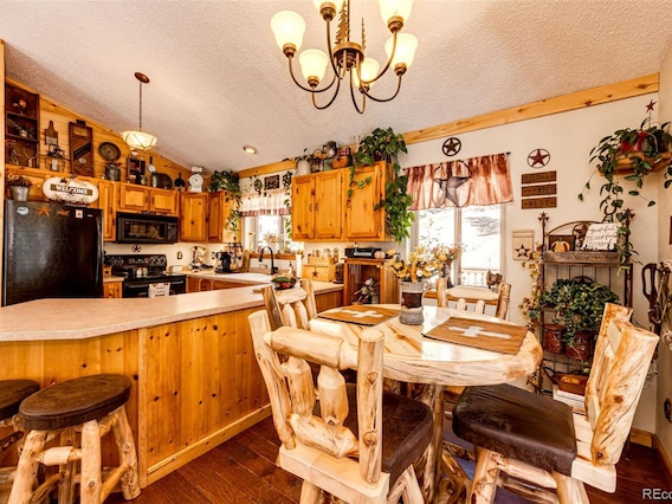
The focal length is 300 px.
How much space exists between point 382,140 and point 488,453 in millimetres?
2763

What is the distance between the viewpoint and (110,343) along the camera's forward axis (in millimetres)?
1612

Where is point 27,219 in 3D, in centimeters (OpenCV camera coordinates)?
(-308, -33, 309)

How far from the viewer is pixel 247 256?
4769 millimetres

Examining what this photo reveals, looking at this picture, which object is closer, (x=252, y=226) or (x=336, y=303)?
(x=336, y=303)

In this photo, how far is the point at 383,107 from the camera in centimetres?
289

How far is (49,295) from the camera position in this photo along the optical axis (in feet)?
10.4

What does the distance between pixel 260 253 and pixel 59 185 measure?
244cm

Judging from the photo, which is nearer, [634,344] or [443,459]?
[634,344]

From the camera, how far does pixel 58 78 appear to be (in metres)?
3.49

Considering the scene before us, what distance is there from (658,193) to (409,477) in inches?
101

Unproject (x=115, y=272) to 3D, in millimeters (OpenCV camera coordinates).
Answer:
(-3050, 284, 4257)

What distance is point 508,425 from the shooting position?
1.14 meters

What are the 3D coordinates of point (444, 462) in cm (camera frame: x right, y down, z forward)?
(59, 113, 163)

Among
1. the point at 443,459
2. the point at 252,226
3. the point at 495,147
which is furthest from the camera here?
the point at 252,226

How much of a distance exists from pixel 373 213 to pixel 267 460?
229 cm

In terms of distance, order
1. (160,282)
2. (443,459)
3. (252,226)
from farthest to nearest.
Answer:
1. (252,226)
2. (160,282)
3. (443,459)

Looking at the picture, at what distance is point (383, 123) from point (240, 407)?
2878 millimetres

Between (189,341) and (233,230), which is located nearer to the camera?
(189,341)

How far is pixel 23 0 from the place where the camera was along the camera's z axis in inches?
98.4

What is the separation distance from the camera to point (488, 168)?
2762 mm

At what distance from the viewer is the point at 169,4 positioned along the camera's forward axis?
2.23m

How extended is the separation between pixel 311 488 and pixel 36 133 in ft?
16.5
